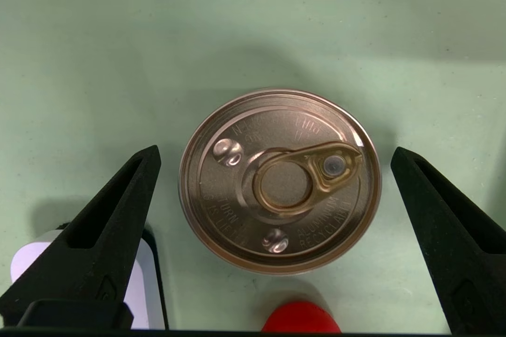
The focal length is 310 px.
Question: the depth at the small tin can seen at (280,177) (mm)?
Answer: About 102 millimeters.

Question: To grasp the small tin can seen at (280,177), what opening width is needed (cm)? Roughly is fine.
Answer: Roughly 7 centimeters.

